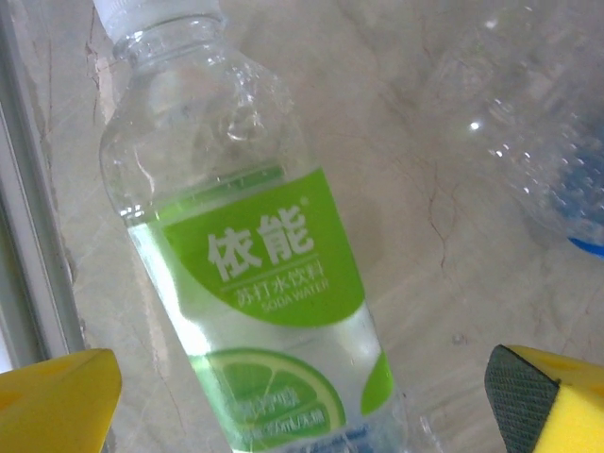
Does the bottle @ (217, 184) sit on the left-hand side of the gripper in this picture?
yes
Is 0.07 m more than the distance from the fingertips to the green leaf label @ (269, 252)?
yes
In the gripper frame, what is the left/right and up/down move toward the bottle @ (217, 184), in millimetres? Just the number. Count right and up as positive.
(-21, 42)
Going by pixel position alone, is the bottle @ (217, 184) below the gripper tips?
no
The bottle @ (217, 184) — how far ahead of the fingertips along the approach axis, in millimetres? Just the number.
17
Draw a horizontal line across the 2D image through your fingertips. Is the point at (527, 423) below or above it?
below
